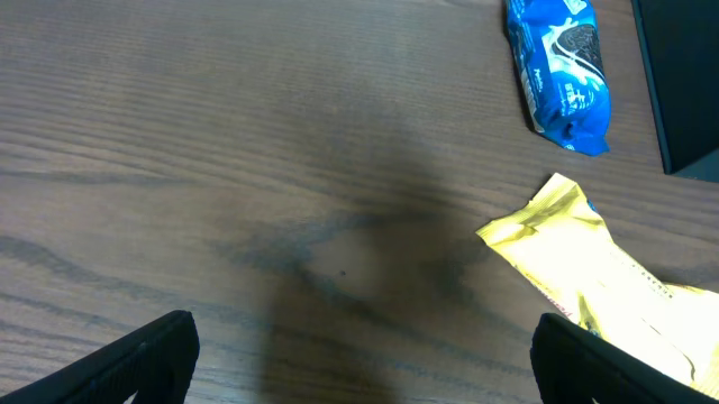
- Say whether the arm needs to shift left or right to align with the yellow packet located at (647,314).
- Right.
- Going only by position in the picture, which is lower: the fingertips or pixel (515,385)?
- Pixel (515,385).
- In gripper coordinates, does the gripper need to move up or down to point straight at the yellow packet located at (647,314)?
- Down.
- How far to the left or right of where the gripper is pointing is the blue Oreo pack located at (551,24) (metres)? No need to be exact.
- Right 0.12 m.
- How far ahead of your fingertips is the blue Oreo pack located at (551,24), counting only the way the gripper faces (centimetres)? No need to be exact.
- 19 cm.
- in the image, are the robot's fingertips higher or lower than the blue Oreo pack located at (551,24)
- Lower.
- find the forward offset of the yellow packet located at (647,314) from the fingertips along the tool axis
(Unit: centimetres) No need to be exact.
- 6 cm.
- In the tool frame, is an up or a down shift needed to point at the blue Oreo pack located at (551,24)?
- Up.
